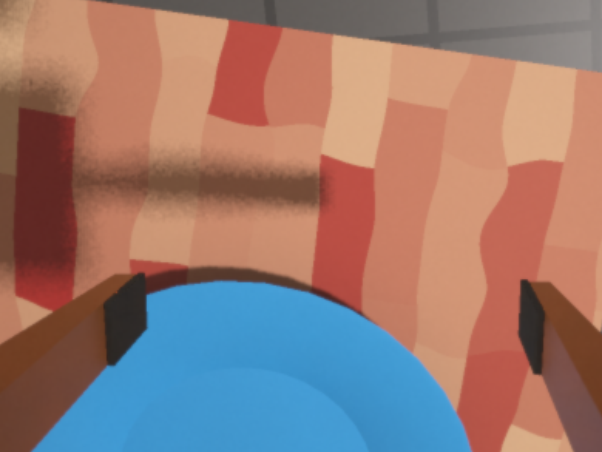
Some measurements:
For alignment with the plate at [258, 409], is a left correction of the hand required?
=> Yes.
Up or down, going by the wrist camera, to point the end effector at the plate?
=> Down.
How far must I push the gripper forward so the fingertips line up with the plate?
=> 3.6 in.
